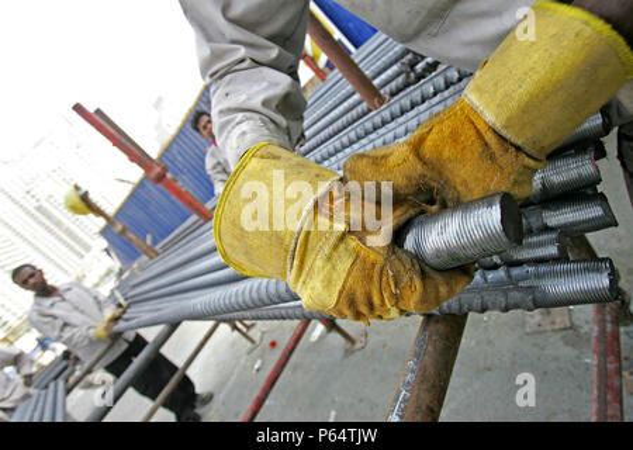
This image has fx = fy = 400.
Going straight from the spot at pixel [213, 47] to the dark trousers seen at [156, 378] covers 300.8 centimeters.
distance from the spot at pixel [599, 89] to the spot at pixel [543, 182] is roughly 36.3 centimeters
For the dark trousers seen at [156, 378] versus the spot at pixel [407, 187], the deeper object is the dark trousers seen at [156, 378].
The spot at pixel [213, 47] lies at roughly 111.1 centimeters from the camera.
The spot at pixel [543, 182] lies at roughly 96.0 centimeters from the camera.
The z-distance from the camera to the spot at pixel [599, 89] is 62.9 centimeters.
